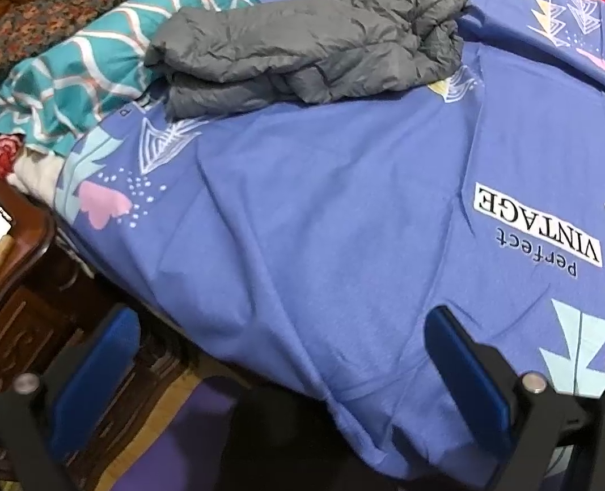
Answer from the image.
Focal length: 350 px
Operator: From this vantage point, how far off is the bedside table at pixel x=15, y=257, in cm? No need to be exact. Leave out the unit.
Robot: 32
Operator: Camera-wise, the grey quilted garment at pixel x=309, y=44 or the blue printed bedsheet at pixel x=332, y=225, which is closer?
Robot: blue printed bedsheet
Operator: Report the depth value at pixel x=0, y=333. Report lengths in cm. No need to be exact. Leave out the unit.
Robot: 31
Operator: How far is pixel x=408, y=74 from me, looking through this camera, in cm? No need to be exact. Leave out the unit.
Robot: 40
